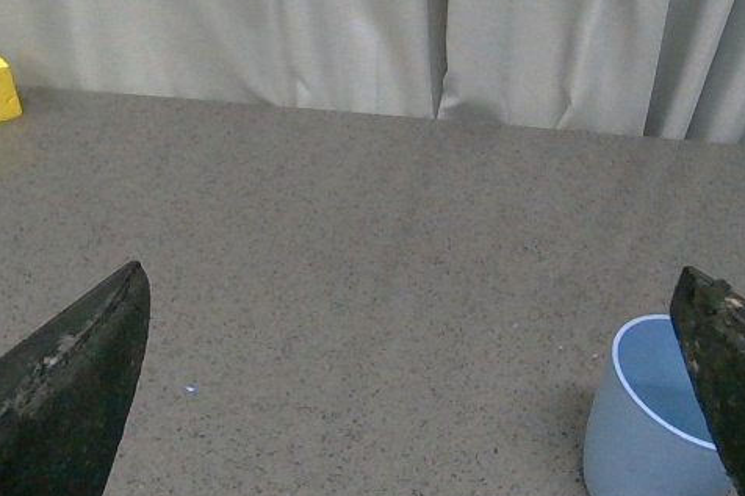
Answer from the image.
Q: how far left-right is the blue cup at pixel (647,446) relative to the hand
Use a full sentence.
A: The side offset from the fingertips to the blue cup at pixel (647,446) works out to 12.9 centimeters to the right.
Q: Work out how far the blue cup at pixel (647,446) is from the camera's viewpoint. Use a full sentence.
A: The estimated depth of the blue cup at pixel (647,446) from the camera is 28.8 centimeters.
